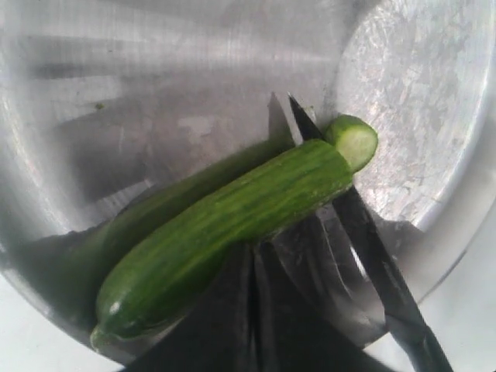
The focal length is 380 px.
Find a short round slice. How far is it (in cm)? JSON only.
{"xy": [353, 139], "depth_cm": 14.7}
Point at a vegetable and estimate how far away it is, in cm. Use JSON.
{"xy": [232, 229], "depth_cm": 11.1}
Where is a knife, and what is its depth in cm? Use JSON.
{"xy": [364, 232], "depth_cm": 15.3}
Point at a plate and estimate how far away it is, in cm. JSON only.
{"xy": [418, 93], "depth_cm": 17.9}
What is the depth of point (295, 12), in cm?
13.9
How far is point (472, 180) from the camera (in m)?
0.208
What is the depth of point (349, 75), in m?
0.156
